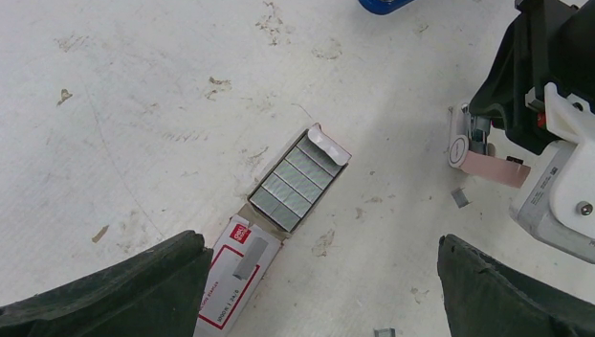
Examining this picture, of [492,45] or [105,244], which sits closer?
[105,244]

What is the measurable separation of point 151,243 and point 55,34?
153mm

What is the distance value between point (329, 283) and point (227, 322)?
74mm

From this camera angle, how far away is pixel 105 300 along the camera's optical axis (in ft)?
0.29

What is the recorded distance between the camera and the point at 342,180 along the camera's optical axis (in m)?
0.30

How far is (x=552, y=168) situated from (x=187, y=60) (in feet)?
0.80

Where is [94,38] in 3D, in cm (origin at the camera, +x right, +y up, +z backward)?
(-13.6, 8.7, -29.6)

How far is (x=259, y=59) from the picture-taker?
31.7 cm

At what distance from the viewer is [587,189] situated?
0.15 metres

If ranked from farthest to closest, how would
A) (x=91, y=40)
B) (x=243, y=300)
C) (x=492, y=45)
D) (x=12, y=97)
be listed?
(x=492, y=45) → (x=91, y=40) → (x=12, y=97) → (x=243, y=300)

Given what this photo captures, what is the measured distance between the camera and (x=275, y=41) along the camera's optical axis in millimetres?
324

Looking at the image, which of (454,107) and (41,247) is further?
(454,107)

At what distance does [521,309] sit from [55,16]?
0.33 metres

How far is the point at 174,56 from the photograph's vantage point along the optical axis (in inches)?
11.95

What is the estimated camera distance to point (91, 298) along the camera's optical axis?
0.09 meters

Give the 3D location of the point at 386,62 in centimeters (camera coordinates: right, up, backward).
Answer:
(7.4, 8.6, -33.9)

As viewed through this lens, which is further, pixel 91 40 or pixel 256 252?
pixel 91 40

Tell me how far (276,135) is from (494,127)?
187 millimetres

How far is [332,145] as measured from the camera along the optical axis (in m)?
0.29

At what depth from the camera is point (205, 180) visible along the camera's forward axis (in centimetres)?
28.2

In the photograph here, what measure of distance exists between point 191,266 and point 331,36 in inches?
9.89

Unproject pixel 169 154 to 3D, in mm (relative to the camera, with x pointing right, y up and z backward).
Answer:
(-84, 9, -282)

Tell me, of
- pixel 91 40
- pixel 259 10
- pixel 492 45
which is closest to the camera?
pixel 91 40
